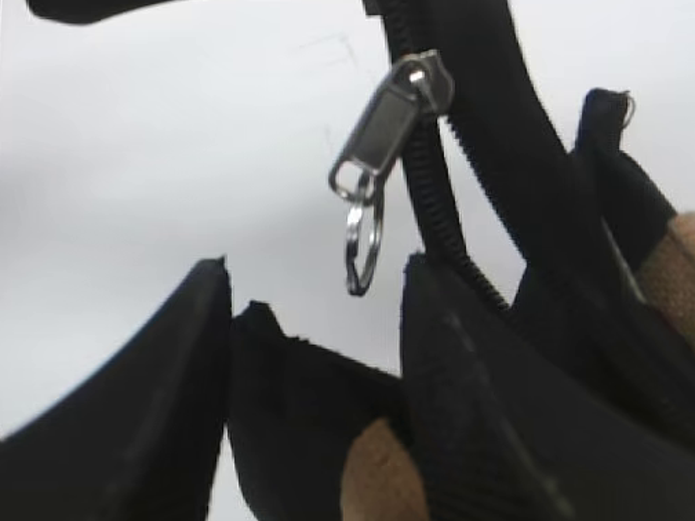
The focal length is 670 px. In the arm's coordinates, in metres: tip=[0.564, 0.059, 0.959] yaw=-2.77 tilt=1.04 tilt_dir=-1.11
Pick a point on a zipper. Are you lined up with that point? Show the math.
Zipper: at (432, 142)
Spot straight below the gripper: (332, 358)
Error right in the picture: about 0.023 m
Error up in the picture: about 0.022 m
Picture right, in the arm's axes = (cos(yaw), sin(yaw)) = (cos(-2.77), sin(-2.77)) = (-0.932, -0.363)
Picture up, in the arm's axes = (-sin(yaw), cos(yaw)) = (0.363, -0.932)
Move = error right * picture right + error up * picture up = 0.023 * (-0.932, -0.363) + 0.022 * (0.363, -0.932) = (-0.013, -0.029) m
New position = tip + move = (0.564, 0.059) + (-0.013, -0.029) = (0.551, 0.030) m
Distance to move = sqrt((-0.013)^2 + (-0.029)^2) = 0.032 m
Lined up (within 0.02 m)? 0.032 >= 0.02, so no
